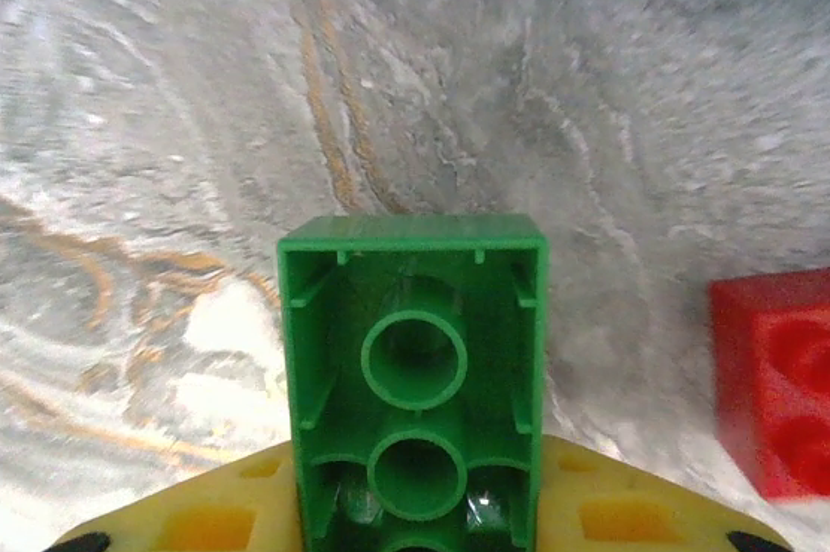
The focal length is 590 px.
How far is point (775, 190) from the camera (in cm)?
9.9
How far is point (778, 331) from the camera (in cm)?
8.5
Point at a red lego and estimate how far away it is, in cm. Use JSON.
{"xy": [802, 334], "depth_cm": 8.4}
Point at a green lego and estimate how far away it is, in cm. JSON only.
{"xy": [414, 315], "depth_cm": 6.9}
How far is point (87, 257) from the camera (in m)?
0.117
